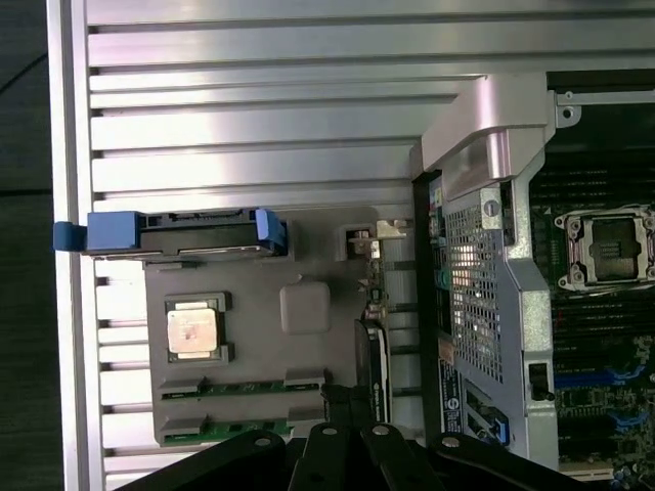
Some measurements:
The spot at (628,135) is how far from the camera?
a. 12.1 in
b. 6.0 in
a. 12.1 in
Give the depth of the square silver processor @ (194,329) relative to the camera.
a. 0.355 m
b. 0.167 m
a. 0.355 m
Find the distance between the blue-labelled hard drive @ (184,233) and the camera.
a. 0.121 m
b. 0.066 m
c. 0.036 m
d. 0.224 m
d. 0.224 m
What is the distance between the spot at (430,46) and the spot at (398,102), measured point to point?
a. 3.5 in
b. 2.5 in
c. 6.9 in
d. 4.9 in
b. 2.5 in
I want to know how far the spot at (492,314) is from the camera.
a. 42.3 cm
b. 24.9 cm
b. 24.9 cm
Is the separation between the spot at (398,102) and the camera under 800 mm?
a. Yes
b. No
a. Yes
